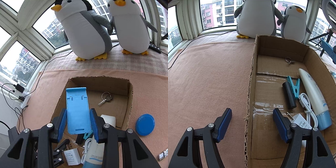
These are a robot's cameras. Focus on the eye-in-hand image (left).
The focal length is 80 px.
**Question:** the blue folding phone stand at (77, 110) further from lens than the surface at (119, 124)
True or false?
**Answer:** False

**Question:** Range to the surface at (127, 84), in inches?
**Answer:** Roughly 5.9 inches.

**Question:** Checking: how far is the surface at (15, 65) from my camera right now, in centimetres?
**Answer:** 43.0 centimetres.

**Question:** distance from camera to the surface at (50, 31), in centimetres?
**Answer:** The surface at (50, 31) sits about 42.2 centimetres away.

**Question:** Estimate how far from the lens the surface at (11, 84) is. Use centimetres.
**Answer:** It's roughly 38.0 centimetres from the lens.

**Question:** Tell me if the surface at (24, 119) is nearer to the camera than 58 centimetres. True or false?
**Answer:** True

